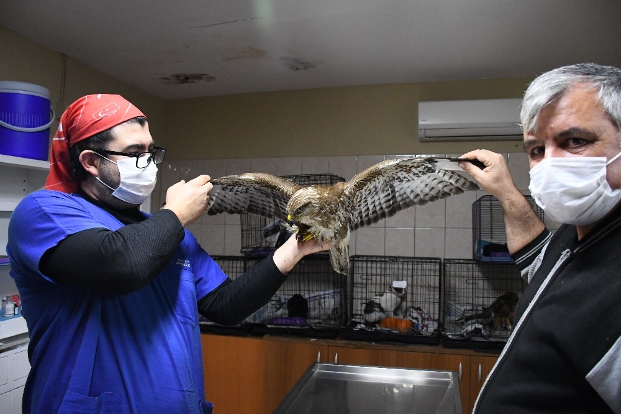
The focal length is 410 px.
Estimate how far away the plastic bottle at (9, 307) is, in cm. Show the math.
Edges: (8, 295), (10, 316)
Physical span ≈ 12.4 cm
Apparent span = sqrt((10 - 8)^2 + (316 - 295)^2) = 21 px
Depth = focal length * physical span / apparent span = 410 * 12.4 / 21 = 242.1 cm
